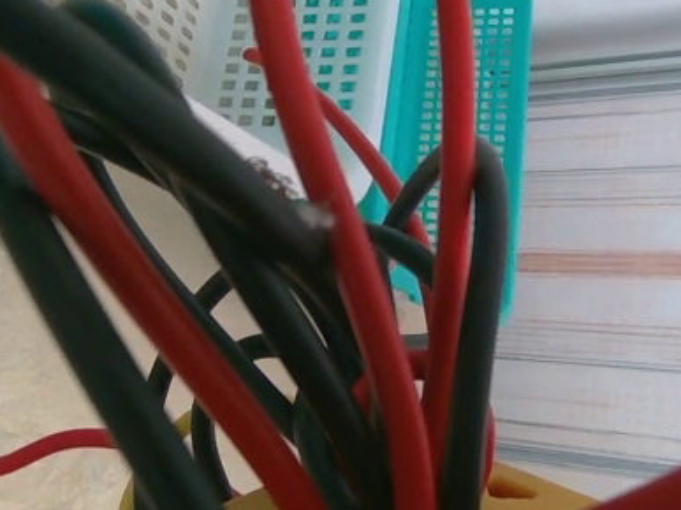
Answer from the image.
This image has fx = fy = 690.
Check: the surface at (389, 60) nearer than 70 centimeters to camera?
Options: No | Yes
Yes
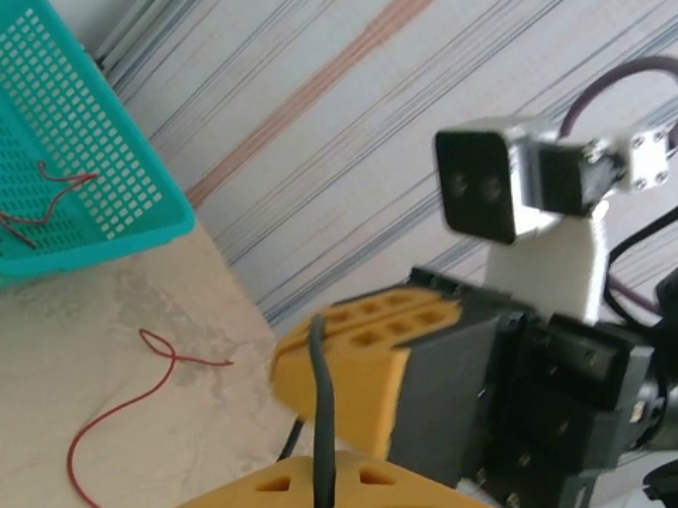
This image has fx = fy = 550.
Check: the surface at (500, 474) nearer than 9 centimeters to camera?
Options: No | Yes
No
